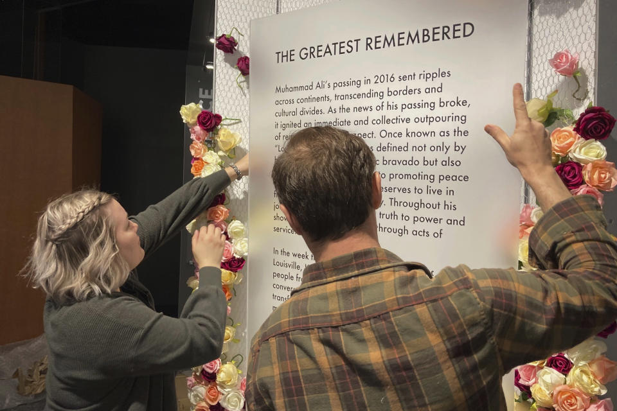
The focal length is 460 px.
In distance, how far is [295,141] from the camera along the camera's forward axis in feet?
2.96

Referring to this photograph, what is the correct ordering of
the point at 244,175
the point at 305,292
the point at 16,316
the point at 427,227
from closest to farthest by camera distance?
1. the point at 305,292
2. the point at 427,227
3. the point at 244,175
4. the point at 16,316

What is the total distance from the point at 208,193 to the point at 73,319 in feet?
2.74

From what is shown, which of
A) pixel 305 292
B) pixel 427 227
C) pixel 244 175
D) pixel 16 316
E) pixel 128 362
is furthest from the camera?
pixel 16 316

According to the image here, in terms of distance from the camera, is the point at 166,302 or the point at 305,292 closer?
the point at 305,292

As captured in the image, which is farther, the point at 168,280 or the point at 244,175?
the point at 168,280

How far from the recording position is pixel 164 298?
419cm

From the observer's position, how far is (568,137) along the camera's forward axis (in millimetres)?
1308

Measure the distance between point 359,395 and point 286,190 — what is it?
0.38m

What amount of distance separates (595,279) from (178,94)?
12.6ft

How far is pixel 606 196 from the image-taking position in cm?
138

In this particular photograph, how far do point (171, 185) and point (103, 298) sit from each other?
2.92 metres

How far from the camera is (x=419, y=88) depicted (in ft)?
4.84

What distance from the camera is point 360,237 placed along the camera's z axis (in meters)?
0.84

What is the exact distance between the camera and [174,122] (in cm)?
405

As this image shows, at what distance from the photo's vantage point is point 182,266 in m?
3.82

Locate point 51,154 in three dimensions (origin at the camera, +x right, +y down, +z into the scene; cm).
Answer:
(-195, -39, 350)

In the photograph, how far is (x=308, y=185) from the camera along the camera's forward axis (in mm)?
835

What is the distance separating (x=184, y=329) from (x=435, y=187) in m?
0.87

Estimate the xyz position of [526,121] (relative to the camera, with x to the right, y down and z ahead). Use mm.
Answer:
(481, -185, 1020)

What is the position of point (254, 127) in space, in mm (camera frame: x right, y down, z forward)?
(-225, -323, 1907)

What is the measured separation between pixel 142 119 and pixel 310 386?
371cm
